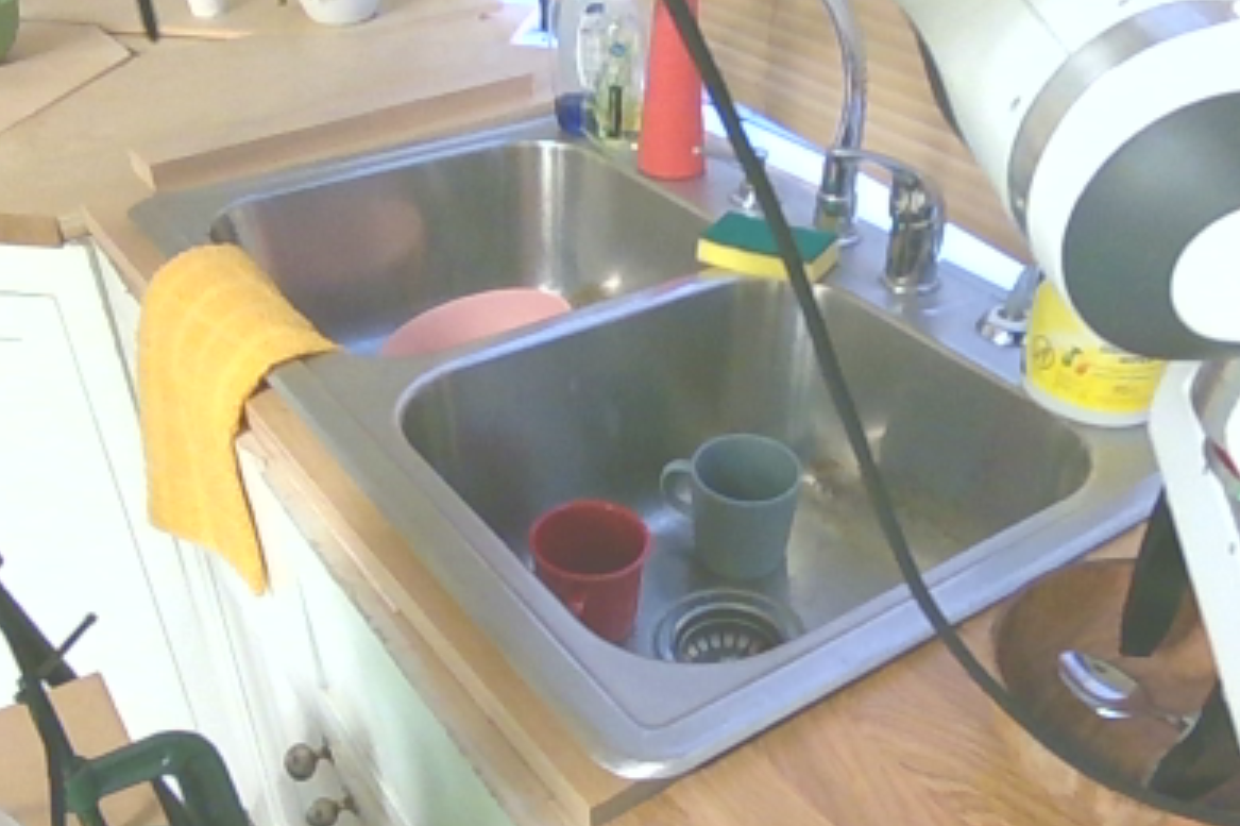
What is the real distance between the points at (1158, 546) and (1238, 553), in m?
0.098
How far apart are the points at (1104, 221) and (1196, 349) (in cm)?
4.8
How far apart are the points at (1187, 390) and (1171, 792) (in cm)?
16.7
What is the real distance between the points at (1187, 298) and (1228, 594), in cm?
16.2
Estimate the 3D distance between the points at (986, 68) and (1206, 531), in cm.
20.4
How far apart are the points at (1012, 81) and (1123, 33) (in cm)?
4.0
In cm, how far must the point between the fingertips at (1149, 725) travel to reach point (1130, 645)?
4.1
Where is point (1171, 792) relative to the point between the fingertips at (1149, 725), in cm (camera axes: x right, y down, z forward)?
-1.1, 1.8, -5.1
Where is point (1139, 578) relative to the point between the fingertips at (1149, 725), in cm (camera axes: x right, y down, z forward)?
-0.2, -6.5, 0.7
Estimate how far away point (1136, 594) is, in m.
0.576
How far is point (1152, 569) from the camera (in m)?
0.561
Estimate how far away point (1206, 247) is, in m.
0.334
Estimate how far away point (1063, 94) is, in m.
0.359
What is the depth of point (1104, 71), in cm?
34.9
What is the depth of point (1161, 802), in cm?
52.4
